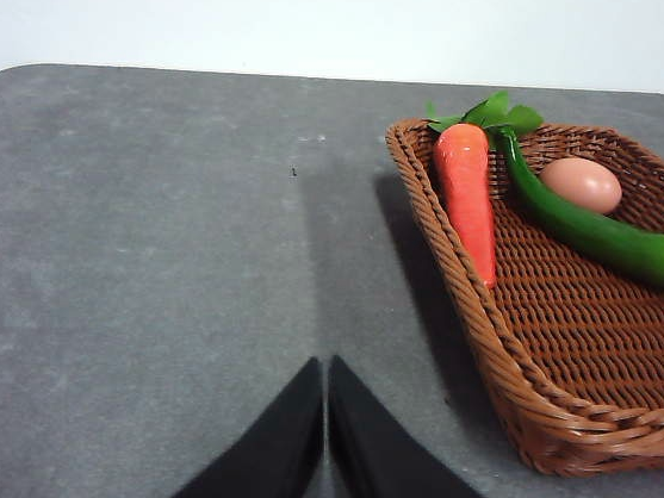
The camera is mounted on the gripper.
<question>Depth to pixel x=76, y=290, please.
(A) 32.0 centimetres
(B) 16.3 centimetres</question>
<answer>A</answer>
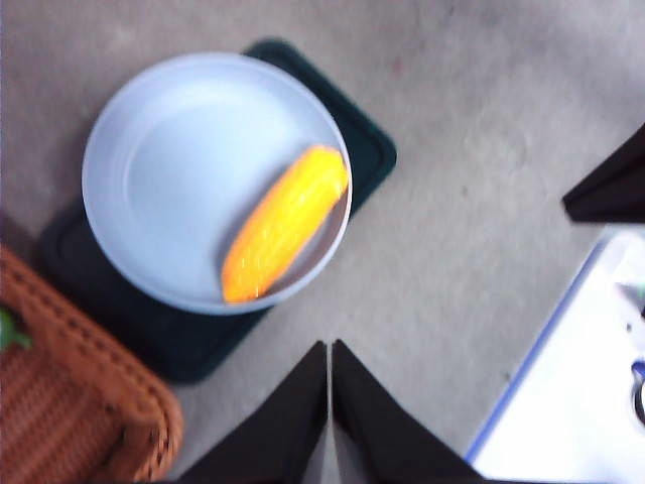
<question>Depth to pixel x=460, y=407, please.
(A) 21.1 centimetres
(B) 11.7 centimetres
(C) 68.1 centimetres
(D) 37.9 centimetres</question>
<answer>D</answer>
